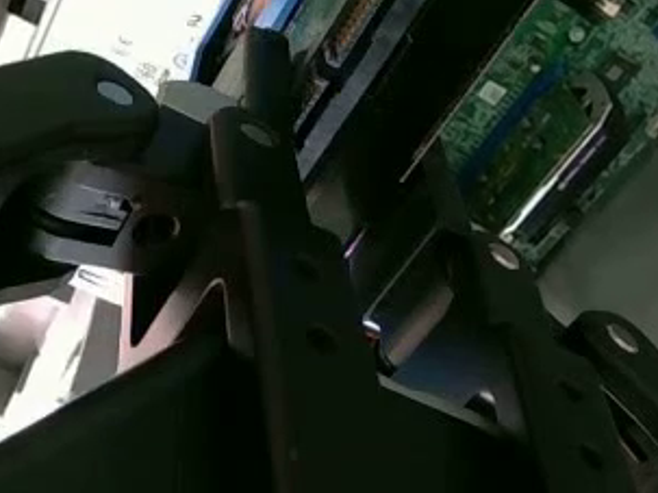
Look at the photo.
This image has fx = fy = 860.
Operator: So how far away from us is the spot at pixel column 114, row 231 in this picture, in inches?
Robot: Somewhere near 4.5 in.
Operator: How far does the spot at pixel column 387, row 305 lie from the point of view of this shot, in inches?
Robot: The depth is 5.3 in.
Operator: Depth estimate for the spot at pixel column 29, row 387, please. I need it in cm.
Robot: It's 63.5 cm away.
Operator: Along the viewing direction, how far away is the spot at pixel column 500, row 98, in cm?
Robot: 49.6 cm.
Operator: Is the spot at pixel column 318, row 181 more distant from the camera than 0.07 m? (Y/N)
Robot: Y
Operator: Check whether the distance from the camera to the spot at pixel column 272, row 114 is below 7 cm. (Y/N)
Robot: N
